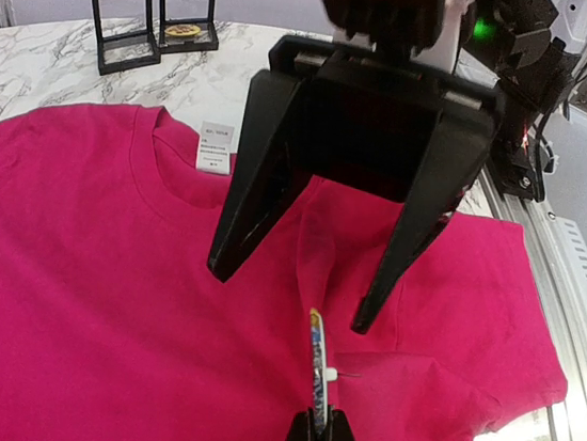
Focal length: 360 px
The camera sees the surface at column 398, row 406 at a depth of 15.2 centimeters.
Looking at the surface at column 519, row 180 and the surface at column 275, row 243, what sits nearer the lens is the surface at column 275, row 243.
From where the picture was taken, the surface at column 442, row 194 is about 10.8 centimeters away.
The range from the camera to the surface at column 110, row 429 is 14.5 centimeters.
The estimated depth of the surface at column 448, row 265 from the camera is 24.1 centimeters.
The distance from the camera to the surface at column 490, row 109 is 12.2 centimeters.
